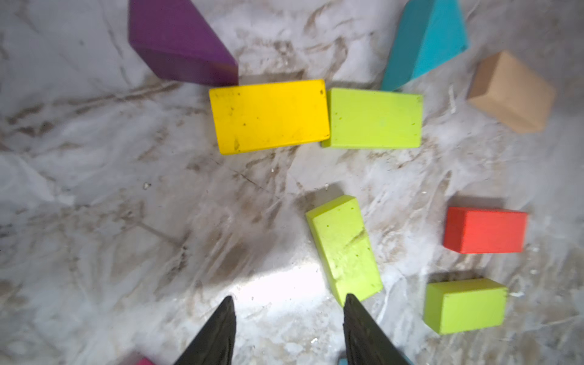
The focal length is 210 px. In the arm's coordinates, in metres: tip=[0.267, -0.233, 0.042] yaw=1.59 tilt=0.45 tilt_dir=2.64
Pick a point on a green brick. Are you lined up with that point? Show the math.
Green brick: at (335, 221)
Spot straight below the gripper: (276, 269)
Gap right in the picture ≈ 0.033 m
Gap up in the picture ≈ 0.030 m
Picture right, in the arm's axes = (cos(yaw), sin(yaw)) = (cos(1.59), sin(1.59)) = (-0.019, 1.000)
Picture up, in the arm's axes = (-sin(yaw), cos(yaw)) = (-1.000, -0.019)
Move = gap right × picture right + gap up × picture up = 0.033 × (-0.019, 1.000) + 0.030 × (-1.000, -0.019) = (-0.031, 0.032) m
New position = tip + move = (0.267, -0.233) + (-0.031, 0.032) = (0.236, -0.201) m
Length of the move = √((-0.031)² + 0.032²) = 0.045 m
Lined up (within 0.02 m)? 0.045 ≥ 0.02, so no
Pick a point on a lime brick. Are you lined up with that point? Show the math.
Lime brick: at (376, 119)
Spot straight below the gripper: (276, 269)
Gap right in the picture ≈ 0.057 m
Gap up in the picture ≈ 0.085 m
Picture right, in the arm's axes = (cos(yaw), sin(yaw)) = (cos(1.59), sin(1.59)) = (-0.019, 1.000)
Picture up, in the arm's axes = (-sin(yaw), cos(yaw)) = (-1.000, -0.019)
Move = gap right × picture right + gap up × picture up = 0.057 × (-0.019, 1.000) + 0.085 × (-1.000, -0.019) = (-0.086, 0.055) m
New position = tip + move = (0.267, -0.233) + (-0.086, 0.055) = (0.181, -0.178) m
Length of the move = √((-0.086)² + 0.055²) = 0.102 m
Lined up (within 0.02 m)? 0.102 ≥ 0.02, so no
